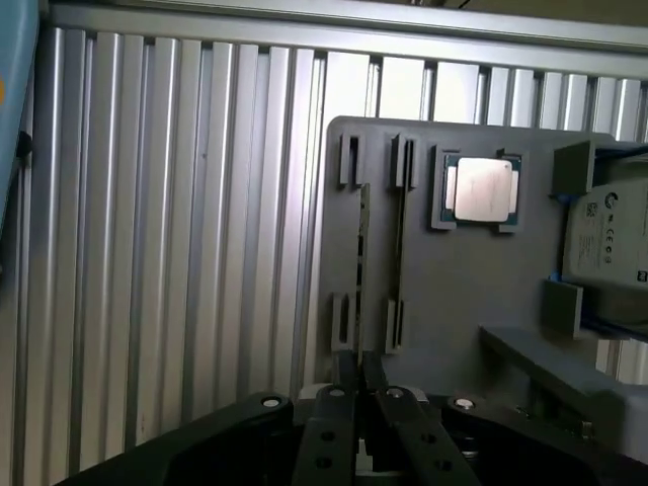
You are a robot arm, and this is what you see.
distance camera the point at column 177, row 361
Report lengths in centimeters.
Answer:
28.6 cm
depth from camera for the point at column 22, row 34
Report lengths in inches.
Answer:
9.1 in
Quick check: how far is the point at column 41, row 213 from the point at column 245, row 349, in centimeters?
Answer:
17.4 cm
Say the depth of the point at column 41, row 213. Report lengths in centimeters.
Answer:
27.9 cm
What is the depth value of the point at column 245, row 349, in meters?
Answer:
0.288 m
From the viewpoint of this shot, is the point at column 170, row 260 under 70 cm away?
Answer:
yes
